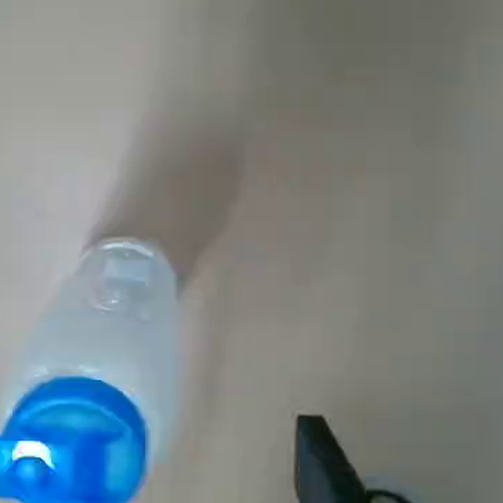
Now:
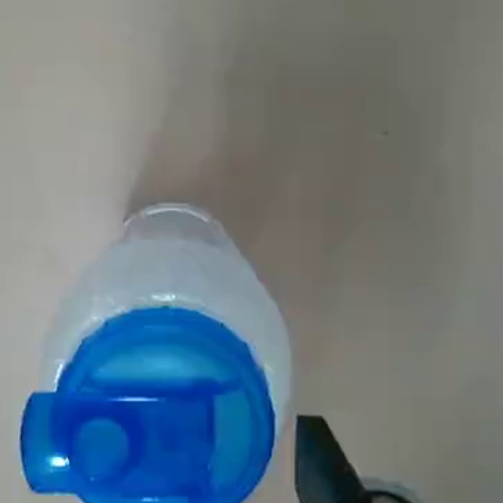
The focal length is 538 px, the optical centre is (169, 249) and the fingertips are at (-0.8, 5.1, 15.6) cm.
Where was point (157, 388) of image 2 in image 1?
[71, 435]
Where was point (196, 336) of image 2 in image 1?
[99, 402]
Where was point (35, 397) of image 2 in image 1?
out of view
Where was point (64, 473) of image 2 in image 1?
[8, 489]
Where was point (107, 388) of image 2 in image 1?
[37, 435]
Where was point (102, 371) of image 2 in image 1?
[36, 422]
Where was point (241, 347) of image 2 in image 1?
[129, 409]
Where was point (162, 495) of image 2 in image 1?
[73, 501]
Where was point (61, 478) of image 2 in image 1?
[6, 492]
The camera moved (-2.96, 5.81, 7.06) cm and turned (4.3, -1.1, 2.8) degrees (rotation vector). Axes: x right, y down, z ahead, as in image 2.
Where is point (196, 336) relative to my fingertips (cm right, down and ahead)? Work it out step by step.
In image 1: (99, 402)
Lens distortion: small
Without the rotation = (99, 402) rotated by (-4.3, 1.1, -2.8) degrees = (117, 449)
Parallax in y = 449 − 336 = 113 px
Pixels from centre = 449 − 249 = 200 px
Depth = (focal length × move down − pixels from centre × move ahead) ÷ parallax = (538 × 5.81 − 200 × 7.06) ÷ 113 = (3125.78 − 1412) ÷ 113 = 1713.78 ÷ 113 = 15.2 cm
Right of the camera = (x − centre x) × depth ÷ focal length = (196 − 169) × 15.2 ÷ 538 = 0.8 cm
Down from the camera = (y − centre y) × depth ÷ focal length = (336 − 249) × 15.2 ÷ 538 = 2.5 cm
Offset = (right, down, depth) − fingertips = (0.8, 2.5, 15.2) − (-0.8, 5.1, 15.6) = (1.6, -2.6, -0.4) cm
Would the fingertips close on that exact spot? no
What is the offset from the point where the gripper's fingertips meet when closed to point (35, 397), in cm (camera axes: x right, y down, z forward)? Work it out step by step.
In image 1: out of view, so can't triangulate
Depth by eye ≈ 13.9 cm
Right of the camera = (x − centre x) × depth ÷ focal length = (35 − 169) × 13.9 ÷ 538 = -3.5 cm
Down from the camera = (y − centre y) × depth ÷ focal length = (397 − 249) × 13.9 ÷ 538 = 3.8 cm
Offset = (right, down, depth) − fingertips = (-3.5, 3.8, 13.9) − (-0.8, 5.1, 15.6) = (-2.7, -1.3, -1.7) cm
Would the fingertips close on that exact spot? maybe
